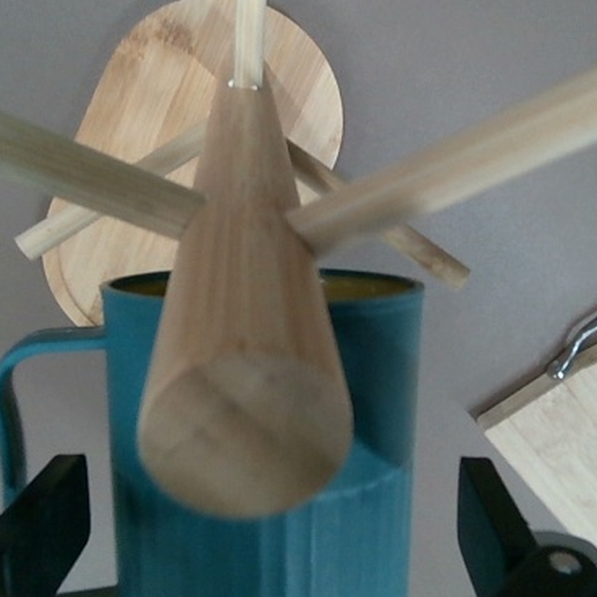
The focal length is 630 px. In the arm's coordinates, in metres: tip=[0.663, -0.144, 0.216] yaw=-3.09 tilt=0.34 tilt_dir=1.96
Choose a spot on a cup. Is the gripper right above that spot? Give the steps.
Cup: at (279, 573)
Where the gripper would land: (248, 212)
Offset right in the picture ≈ -0.001 m
Offset up in the picture ≈ 0.027 m (measured parallel to the ground, though from here the point appears below the landing spot)
Picture right, in the arm's axes = (cos(yaw), sin(yaw)) = (cos(-3.09), sin(-3.09)) = (-0.999, -0.052)
Picture up, in the arm's axes = (-sin(yaw), cos(yaw)) = (0.052, -0.999)
Move = offset right · picture right + offset up · picture up = -0.001 · (-0.999, -0.052) + 0.027 · (0.052, -0.999) = (0.002, -0.027) m
New position = tip + move = (0.663, -0.144) + (0.002, -0.027) = (0.665, -0.171) m
Length of the move = √(0.002² + (-0.027)²) = 0.027 m
Lined up (within 0.02 m)? 0.027 ≥ 0.02, so no
